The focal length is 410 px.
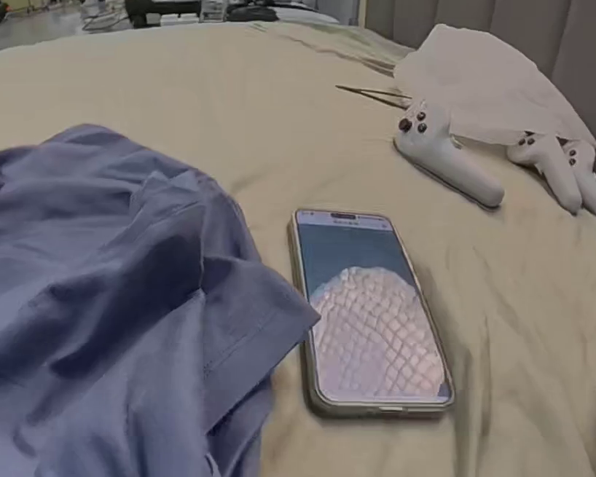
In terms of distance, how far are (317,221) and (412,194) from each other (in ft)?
0.36

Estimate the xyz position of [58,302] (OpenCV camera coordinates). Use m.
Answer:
(-0.095, 0.022, 0.144)

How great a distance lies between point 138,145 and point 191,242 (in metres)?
0.21

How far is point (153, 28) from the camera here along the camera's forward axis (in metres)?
0.89

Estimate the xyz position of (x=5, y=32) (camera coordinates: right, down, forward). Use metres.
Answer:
(-3.596, -3.087, 4.298)

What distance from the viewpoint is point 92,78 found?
53.1 cm

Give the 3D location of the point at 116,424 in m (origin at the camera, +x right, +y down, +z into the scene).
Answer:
(-0.057, 0.058, 0.113)

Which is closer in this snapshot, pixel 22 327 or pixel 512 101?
pixel 22 327

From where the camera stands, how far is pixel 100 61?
24.27 inches

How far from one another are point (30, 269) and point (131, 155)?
0.422 ft

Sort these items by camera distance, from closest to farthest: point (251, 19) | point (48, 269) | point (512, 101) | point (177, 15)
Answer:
point (48, 269)
point (512, 101)
point (251, 19)
point (177, 15)

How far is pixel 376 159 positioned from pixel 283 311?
0.26 meters

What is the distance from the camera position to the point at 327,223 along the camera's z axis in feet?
0.94

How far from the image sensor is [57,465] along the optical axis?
0.11 meters

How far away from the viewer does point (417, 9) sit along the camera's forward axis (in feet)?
2.76

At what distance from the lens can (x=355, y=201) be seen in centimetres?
32.4

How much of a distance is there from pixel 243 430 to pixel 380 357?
0.09 m

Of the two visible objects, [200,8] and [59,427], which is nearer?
[59,427]

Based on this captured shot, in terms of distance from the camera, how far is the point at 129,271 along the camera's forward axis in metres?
0.15

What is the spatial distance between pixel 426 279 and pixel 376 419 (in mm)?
111

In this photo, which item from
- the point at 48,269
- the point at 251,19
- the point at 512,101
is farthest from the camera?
the point at 251,19

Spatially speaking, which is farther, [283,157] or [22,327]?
[283,157]

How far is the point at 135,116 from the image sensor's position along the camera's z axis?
411mm
